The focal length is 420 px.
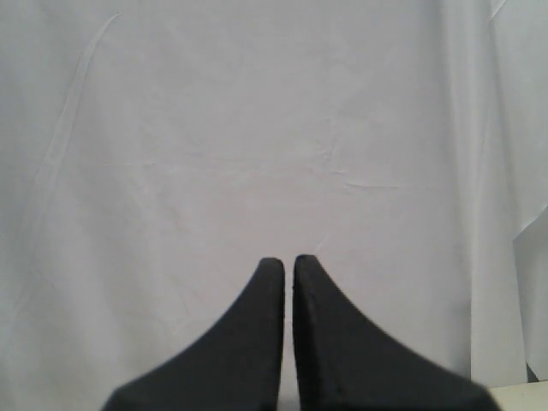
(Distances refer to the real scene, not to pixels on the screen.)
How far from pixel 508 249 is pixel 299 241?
33.6 centimetres

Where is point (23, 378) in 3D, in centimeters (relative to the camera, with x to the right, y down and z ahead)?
(-42.5, 32.3, 72.4)

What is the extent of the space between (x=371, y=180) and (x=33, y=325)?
61.2 centimetres

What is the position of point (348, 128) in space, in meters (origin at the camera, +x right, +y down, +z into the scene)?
(0.121, -0.097, 0.680)

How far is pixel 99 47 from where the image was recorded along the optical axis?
0.647 metres

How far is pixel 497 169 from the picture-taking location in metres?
0.665

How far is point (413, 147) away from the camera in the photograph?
68.7 cm

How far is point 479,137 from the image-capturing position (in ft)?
2.162

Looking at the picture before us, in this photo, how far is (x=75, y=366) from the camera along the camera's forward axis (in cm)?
72.4

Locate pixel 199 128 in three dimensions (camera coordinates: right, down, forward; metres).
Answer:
(-0.117, -0.098, 0.673)

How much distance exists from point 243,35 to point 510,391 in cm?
71.8

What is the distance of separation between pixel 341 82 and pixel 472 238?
33.6 cm

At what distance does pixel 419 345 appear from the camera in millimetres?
738

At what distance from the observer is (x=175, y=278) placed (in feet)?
2.336

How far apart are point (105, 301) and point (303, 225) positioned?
0.355m

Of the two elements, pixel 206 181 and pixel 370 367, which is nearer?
pixel 370 367

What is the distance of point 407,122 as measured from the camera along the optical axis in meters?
0.681

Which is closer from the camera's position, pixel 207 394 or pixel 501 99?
pixel 207 394

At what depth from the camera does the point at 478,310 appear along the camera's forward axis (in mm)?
719

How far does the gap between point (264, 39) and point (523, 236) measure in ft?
1.690

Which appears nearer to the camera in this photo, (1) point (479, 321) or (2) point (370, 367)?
(2) point (370, 367)
